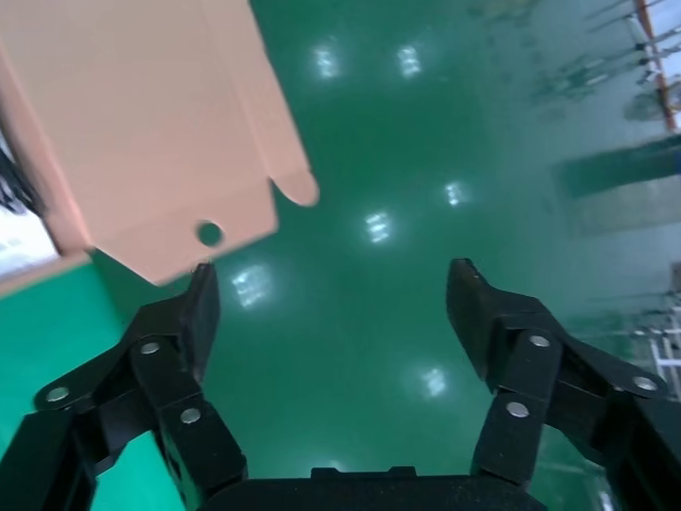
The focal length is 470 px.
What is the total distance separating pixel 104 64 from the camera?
1.079 ft

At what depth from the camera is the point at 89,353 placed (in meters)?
0.348

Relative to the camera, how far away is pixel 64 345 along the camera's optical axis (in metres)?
0.336

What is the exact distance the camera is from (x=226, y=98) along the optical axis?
393 millimetres

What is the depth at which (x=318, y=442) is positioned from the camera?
1.726 feet

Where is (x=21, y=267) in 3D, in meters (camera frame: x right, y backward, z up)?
(-0.235, -0.323, -0.009)

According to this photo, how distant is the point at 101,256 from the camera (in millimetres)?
369

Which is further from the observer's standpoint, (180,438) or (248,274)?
(248,274)

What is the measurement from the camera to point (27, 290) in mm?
323

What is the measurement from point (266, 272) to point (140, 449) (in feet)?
0.712

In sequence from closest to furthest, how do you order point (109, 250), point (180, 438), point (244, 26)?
point (180, 438) → point (109, 250) → point (244, 26)

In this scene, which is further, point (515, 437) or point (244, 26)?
point (244, 26)

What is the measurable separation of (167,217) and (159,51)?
13.2 centimetres

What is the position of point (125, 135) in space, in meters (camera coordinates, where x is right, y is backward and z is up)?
(-0.162, -0.337, 0.090)

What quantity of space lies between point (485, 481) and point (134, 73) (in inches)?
14.49

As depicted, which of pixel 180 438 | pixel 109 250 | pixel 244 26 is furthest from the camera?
pixel 244 26

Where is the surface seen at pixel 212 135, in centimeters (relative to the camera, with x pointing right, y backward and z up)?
(-10.8, -38.3, 10.0)

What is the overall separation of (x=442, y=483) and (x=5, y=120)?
1.269 feet

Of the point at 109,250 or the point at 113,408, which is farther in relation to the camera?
the point at 109,250

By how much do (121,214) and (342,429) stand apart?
0.368 m

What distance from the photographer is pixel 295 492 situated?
6.9 centimetres

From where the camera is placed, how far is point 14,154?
32.9 centimetres

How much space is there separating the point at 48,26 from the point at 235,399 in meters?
0.347
